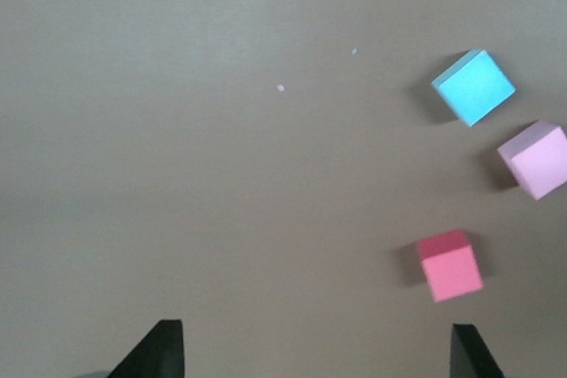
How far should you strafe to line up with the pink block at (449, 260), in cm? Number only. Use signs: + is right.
+13.3
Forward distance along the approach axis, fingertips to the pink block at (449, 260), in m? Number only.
0.379
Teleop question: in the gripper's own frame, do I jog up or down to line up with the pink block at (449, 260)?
down
